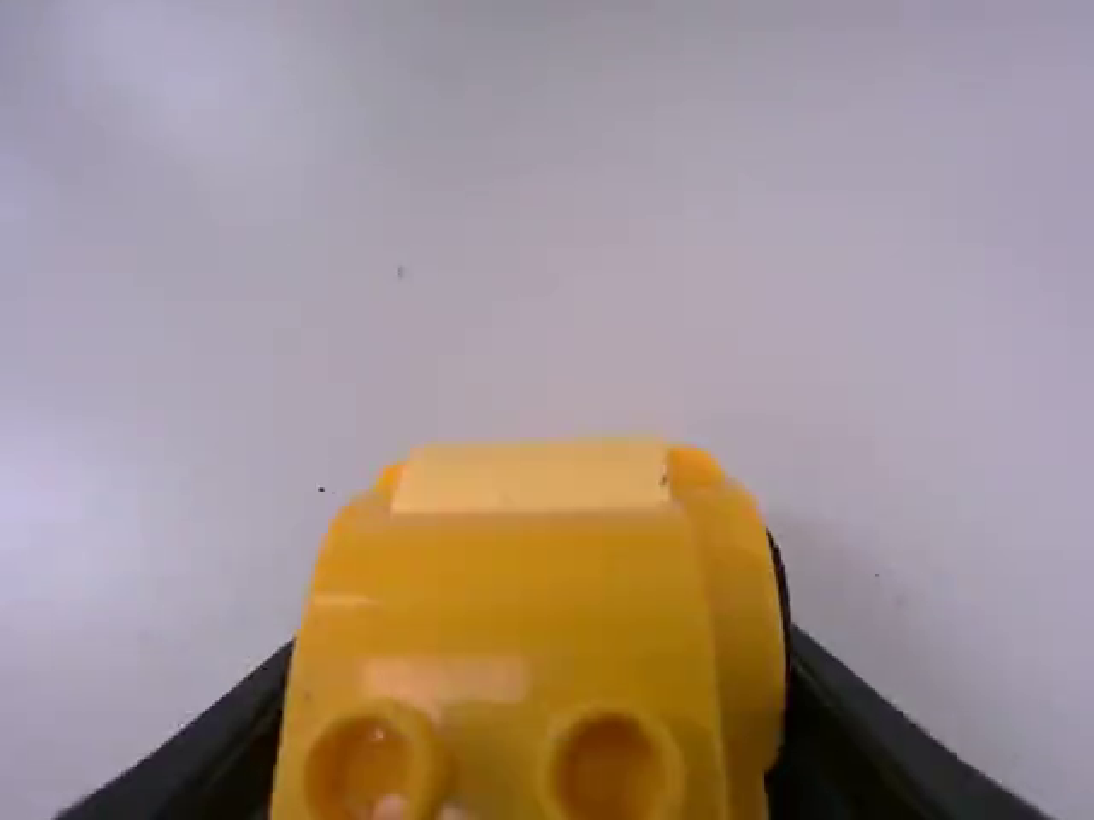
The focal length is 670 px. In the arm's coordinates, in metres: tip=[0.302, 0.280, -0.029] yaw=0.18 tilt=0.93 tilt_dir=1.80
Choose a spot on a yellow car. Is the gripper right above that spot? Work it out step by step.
Yellow car: at (513, 597)
Where the gripper would land: (554, 663)
Gap right in the image: about -0.002 m
Gap up in the image: about 0.001 m
Image right, in the arm's axes = (cos(yaw), sin(yaw)) = (cos(0.18), sin(0.18)) = (0.984, 0.179)
Image up, in the arm's axes = (-sin(yaw), cos(yaw)) = (-0.179, 0.984)
Move = gap right * image right + gap up * image up = -0.002 * (0.984, 0.179) + 0.001 * (-0.179, 0.984) = (-0.002, 0.001) m
Goal = tip + move = (0.302, 0.280) + (-0.002, 0.001) = (0.300, 0.281) m
Length of the move = sqrt((-0.002)^2 + 0.001^2) = 0.002 m
Lined up (within 0.02 m)? 0.002 < 0.02, so yes
